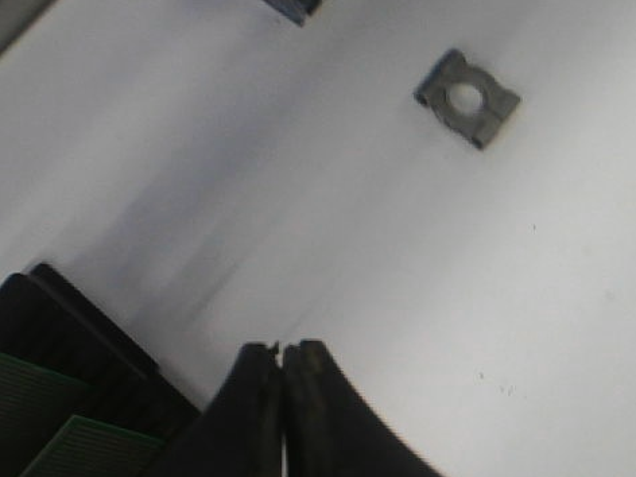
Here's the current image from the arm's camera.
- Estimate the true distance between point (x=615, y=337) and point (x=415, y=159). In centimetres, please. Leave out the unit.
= 15.1
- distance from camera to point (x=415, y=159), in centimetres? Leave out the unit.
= 40.7
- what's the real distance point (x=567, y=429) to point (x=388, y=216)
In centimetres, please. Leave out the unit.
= 15.2
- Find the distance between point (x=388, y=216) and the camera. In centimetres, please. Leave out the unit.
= 39.8
